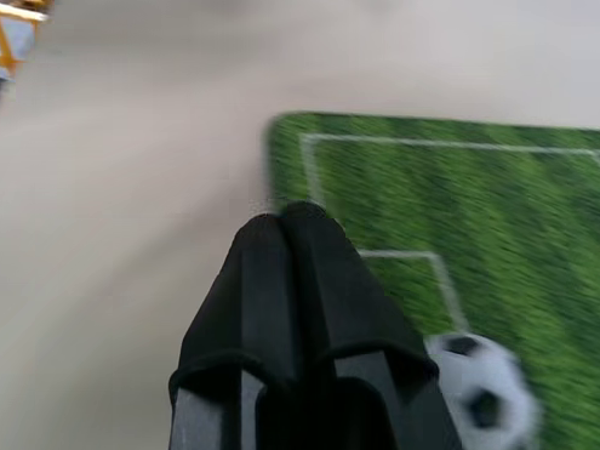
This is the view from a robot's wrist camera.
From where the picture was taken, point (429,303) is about 12 centimeters away.
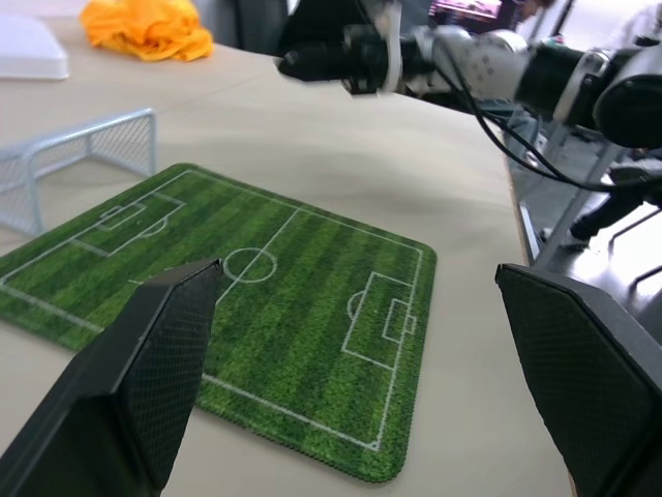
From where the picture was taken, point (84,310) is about 21 centimeters away.
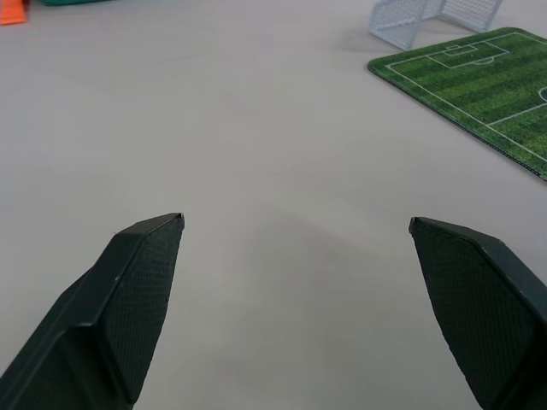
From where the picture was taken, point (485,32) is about 35 centimeters away.
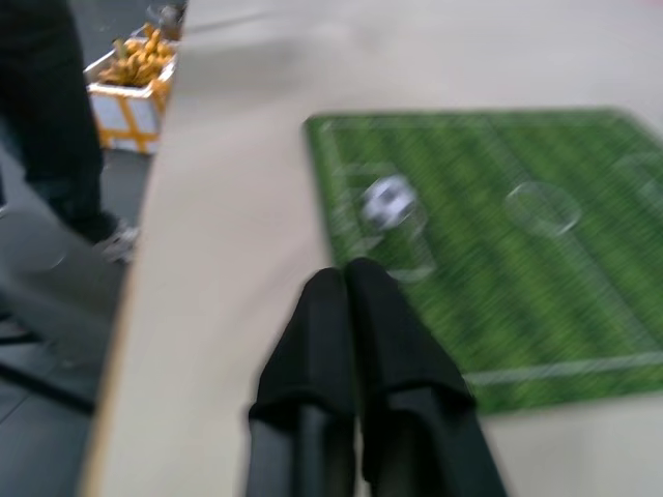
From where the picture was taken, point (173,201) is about 20 centimeters away.
